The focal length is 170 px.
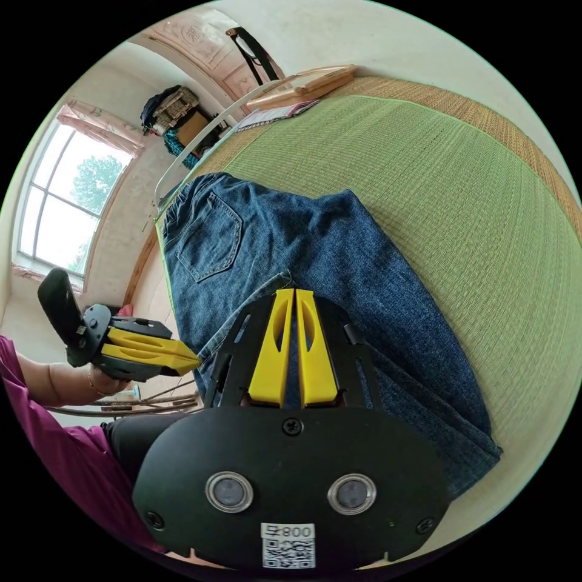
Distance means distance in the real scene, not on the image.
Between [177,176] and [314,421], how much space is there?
335.1 centimetres

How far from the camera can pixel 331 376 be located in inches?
2.61

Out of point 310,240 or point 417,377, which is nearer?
point 417,377

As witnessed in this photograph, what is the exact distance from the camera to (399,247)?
17.6 cm

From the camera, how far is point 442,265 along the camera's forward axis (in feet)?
0.483

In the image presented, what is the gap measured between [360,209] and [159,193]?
94.9 cm

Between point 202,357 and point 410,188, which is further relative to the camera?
point 202,357

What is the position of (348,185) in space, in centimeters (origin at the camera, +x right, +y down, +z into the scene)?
(8.4, -16.8, 22.4)

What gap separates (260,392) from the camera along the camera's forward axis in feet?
0.197

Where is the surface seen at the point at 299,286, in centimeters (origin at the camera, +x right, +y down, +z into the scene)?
(0.7, -1.1, 21.2)

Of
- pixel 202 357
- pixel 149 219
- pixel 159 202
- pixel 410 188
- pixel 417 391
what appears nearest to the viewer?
pixel 417 391

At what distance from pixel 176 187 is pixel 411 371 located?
1.047 meters

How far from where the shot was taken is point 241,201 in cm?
28.4

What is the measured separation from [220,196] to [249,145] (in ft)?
0.960

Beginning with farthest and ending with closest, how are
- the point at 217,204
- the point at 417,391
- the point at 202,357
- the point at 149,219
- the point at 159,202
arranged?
the point at 149,219
the point at 159,202
the point at 217,204
the point at 202,357
the point at 417,391

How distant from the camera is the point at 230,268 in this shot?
27.3 centimetres

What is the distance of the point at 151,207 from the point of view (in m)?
2.029

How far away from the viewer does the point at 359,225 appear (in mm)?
182

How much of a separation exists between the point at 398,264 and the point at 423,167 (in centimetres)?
18.6

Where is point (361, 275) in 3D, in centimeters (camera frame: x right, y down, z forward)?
(7.4, -2.2, 17.8)

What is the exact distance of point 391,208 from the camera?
0.615 ft

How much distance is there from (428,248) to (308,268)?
151 millimetres
